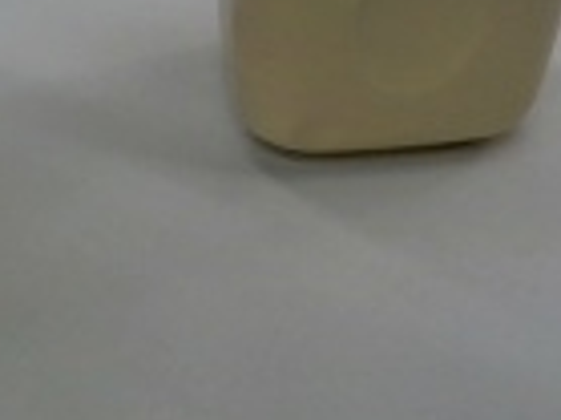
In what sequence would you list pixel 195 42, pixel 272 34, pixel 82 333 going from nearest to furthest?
pixel 82 333 < pixel 272 34 < pixel 195 42

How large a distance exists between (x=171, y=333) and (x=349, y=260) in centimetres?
4.8

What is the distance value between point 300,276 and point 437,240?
0.04 m

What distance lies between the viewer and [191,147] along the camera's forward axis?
249mm

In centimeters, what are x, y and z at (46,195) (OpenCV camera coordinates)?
(-6.3, -0.4, 23.2)

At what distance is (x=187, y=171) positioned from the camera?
0.24 m

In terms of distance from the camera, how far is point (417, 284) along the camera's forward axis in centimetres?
20.8

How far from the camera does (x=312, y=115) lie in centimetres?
22.9

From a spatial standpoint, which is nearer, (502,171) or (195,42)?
(502,171)

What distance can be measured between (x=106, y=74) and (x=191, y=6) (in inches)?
1.98

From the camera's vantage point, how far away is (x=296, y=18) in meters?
0.21

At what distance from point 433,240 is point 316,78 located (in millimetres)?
49

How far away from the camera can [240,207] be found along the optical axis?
9.01 inches

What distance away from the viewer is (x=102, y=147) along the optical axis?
24.9cm

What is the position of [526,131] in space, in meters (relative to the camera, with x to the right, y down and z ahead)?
(0.068, -0.021, 0.256)

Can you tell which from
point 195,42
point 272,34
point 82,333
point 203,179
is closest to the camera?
point 82,333

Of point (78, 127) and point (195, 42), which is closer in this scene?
point (78, 127)

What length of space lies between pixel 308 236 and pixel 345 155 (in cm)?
3.5

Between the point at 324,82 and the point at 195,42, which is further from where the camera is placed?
the point at 195,42

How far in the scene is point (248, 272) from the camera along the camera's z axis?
0.21 meters

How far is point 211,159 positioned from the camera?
9.64 inches

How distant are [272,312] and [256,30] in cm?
7.0

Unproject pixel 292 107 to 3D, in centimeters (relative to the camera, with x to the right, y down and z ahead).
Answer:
(0.2, -2.6, 22.9)
